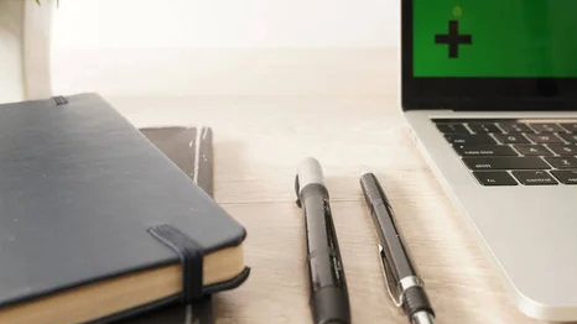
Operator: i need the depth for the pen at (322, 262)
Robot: 36.8 centimeters
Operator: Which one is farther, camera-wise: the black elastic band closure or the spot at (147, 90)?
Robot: the spot at (147, 90)
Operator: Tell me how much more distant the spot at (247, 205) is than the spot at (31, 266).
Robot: 12.5 centimeters
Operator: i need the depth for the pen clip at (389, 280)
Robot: 37.5 centimeters
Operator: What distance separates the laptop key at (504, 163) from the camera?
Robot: 46.4 centimeters
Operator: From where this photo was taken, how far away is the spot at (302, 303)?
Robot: 36.1 centimeters
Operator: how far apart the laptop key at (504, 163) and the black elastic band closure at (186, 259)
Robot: 19.1 centimeters
